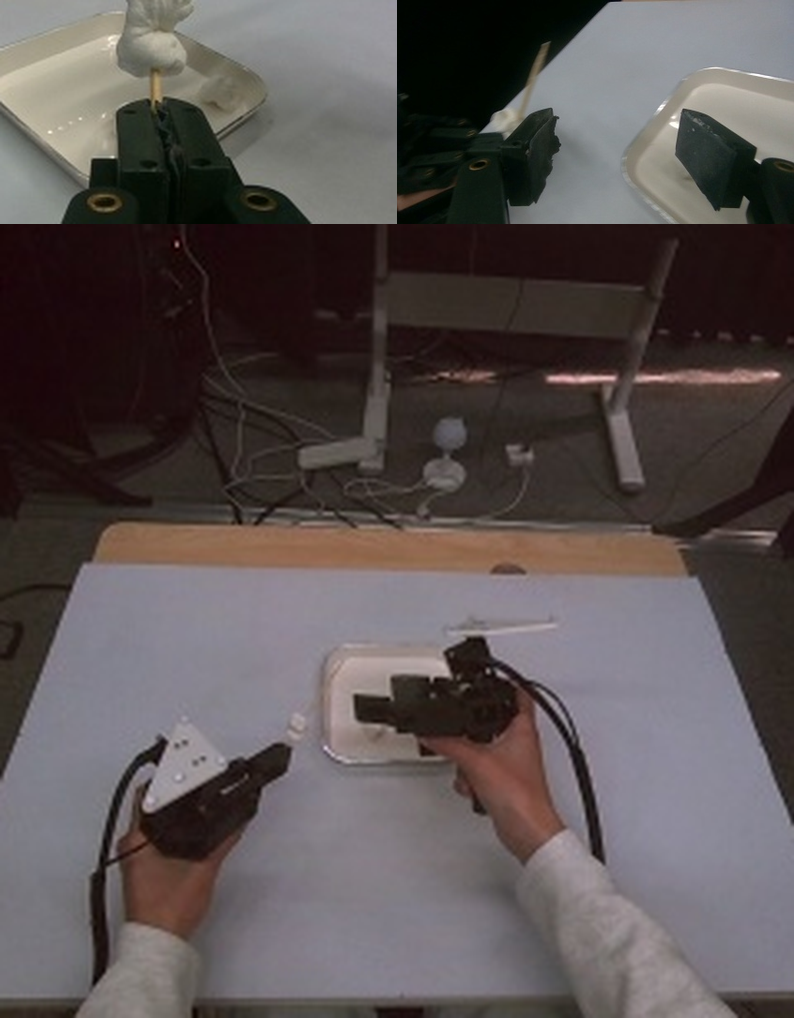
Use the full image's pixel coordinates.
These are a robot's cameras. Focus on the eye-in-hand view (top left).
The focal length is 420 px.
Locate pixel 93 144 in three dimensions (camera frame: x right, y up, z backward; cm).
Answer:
(-6.1, -1.9, -24.0)

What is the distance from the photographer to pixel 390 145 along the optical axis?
293 millimetres

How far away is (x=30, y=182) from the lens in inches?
8.28

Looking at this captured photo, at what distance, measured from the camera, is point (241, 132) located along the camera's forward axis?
0.276 meters

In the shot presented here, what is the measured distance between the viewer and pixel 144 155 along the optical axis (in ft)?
0.268

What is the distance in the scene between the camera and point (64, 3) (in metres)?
0.381

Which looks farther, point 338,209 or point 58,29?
point 58,29

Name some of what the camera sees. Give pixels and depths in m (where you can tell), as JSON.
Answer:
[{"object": "tray", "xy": [35, 84], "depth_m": 0.273}, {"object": "thin wooden skewer", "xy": [155, 89]}]

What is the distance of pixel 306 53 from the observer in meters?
0.375

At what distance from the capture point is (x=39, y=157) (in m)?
0.226

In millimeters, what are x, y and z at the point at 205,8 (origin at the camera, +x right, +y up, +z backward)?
(6, 99, -416)

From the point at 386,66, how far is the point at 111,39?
0.225m

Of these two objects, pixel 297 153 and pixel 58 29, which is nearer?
pixel 297 153

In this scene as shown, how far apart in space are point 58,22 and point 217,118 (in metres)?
0.172

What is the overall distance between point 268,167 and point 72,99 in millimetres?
129

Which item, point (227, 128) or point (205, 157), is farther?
point (227, 128)

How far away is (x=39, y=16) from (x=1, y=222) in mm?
221

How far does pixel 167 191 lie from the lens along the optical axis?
0.260ft
